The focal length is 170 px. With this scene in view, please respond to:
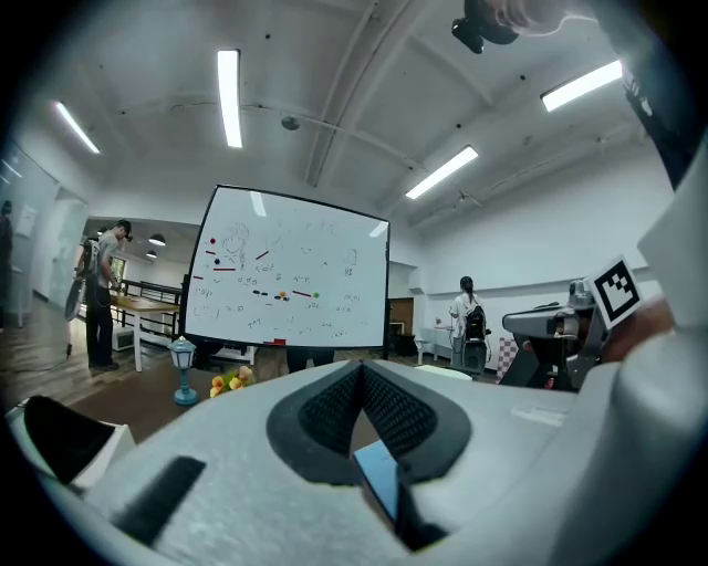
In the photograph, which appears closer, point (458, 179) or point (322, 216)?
point (322, 216)

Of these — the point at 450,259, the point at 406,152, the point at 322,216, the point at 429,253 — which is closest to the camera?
the point at 322,216

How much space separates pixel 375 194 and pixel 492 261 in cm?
262.7

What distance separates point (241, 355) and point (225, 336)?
6.978 ft

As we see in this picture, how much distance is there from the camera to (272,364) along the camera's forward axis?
234.5cm

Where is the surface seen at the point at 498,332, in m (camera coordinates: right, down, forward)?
(2.349, 0.867, 2.255)

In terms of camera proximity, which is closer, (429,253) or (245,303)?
(245,303)

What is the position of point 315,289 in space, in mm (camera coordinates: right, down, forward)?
(-242, 48, 934)

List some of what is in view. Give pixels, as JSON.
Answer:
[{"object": "blue notebook", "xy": [376, 478]}]

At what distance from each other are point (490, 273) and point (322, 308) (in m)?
2.922

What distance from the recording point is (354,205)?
10.953 ft

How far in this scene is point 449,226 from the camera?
3.257m

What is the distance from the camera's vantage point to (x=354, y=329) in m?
0.987

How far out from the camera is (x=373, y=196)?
339.1 cm

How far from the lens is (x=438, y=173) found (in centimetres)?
182.4

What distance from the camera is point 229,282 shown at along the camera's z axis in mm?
762

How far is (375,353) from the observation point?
3772 mm

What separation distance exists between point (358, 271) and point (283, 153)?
9.530 ft
